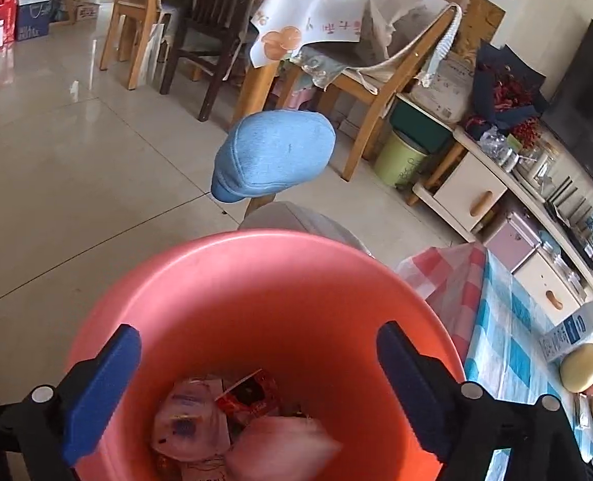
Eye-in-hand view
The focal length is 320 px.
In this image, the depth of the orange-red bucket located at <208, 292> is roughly 19 centimetres.
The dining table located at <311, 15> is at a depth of 90 centimetres.
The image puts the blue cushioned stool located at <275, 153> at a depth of 42 centimetres.
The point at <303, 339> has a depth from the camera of 26 centimetres.
